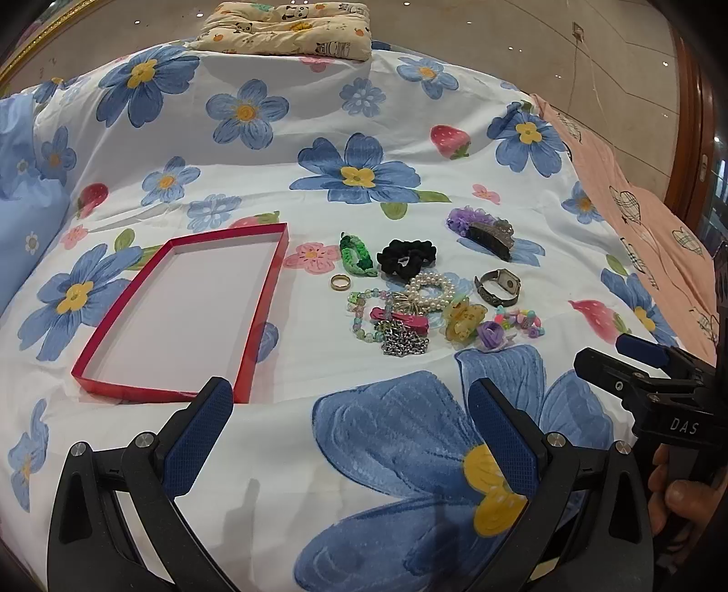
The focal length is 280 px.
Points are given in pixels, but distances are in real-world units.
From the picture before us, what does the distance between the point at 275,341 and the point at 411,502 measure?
0.180 meters

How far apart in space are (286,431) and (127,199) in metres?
0.628

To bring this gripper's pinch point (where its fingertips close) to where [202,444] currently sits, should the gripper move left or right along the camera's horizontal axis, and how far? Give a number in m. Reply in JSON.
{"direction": "left", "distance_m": 0.049}

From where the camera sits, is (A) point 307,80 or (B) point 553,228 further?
(B) point 553,228

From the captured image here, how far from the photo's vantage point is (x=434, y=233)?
0.432 meters

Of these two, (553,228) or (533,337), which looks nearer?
(533,337)

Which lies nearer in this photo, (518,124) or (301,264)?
(301,264)

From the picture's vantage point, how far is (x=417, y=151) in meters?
0.617

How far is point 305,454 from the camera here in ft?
0.510

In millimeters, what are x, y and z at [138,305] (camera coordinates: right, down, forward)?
(-284, 7, 297)

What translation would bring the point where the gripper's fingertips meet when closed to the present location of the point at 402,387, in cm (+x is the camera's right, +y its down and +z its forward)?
(3.5, 2.5, 5.1)

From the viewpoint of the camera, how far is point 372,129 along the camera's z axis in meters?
0.584

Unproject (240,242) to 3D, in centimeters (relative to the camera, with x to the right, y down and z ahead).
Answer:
(-17.0, -8.7, 40.3)

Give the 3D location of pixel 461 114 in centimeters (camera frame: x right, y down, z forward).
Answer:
(29.8, -49.9, 59.5)

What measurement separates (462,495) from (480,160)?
747 mm

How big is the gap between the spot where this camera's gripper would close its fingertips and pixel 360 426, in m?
0.059

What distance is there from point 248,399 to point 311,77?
64.6 centimetres

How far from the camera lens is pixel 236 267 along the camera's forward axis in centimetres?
35.8

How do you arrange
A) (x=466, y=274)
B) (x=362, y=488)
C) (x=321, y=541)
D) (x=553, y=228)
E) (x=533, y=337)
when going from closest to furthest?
(x=321, y=541), (x=362, y=488), (x=533, y=337), (x=466, y=274), (x=553, y=228)

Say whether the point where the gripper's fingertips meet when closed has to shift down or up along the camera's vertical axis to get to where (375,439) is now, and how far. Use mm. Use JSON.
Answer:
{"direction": "down", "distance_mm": 55}

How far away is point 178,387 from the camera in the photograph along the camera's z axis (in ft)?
0.689

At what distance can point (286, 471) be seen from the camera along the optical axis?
0.478 ft

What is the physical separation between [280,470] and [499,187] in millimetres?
738

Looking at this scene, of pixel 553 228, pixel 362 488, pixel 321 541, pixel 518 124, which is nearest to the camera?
pixel 321 541

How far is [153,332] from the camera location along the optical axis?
10.32 inches

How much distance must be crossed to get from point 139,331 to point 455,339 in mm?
349

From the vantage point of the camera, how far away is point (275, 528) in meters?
0.116
